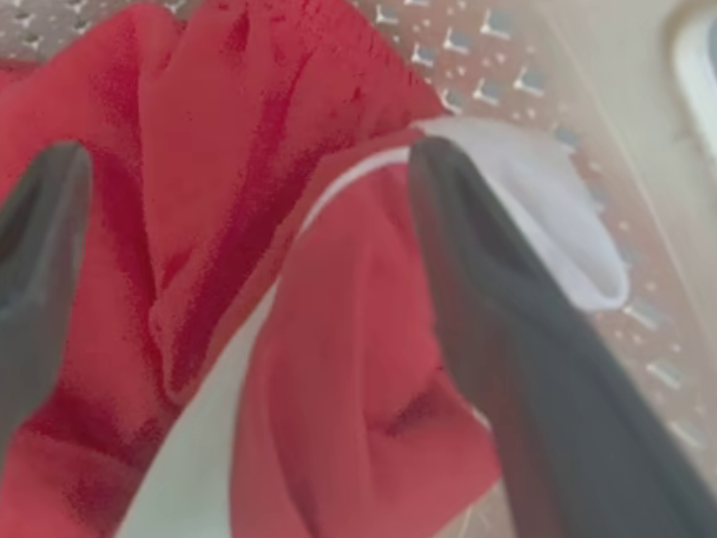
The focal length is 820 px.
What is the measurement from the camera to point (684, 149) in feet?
0.522

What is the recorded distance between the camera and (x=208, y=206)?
153 millimetres

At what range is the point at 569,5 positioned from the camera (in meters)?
0.159

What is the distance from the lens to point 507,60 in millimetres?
182

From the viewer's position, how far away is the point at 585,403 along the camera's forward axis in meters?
0.075

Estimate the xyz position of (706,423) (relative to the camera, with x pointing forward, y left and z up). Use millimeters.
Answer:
(187, -71, -31)

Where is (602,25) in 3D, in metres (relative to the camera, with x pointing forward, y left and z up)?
(0.156, -0.046, 0.046)

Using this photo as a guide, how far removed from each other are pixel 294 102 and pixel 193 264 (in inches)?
1.45

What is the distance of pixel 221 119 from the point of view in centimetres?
15.5

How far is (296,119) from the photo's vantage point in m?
0.158

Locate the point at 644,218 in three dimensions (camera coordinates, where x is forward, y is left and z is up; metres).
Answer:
(0.178, -0.058, 0.011)

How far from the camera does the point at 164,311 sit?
153 mm

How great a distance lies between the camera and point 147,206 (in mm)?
154
